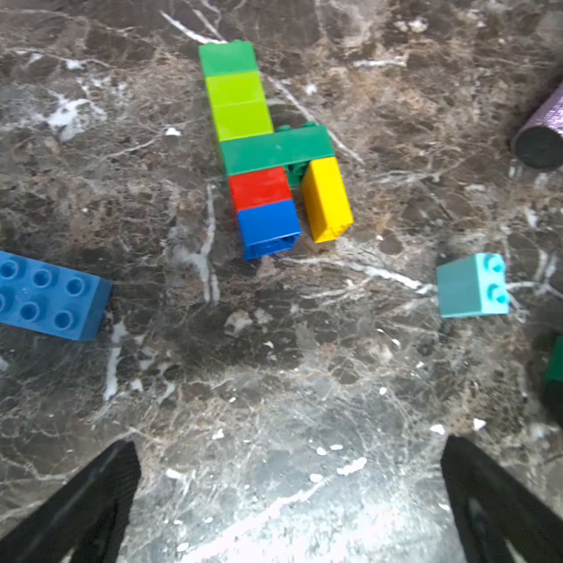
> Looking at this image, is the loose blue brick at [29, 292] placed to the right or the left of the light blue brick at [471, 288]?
Left.
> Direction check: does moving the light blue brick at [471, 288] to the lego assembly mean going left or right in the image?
Left.
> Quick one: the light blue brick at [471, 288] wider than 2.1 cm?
Yes.
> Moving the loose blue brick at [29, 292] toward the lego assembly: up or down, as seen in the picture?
Up.
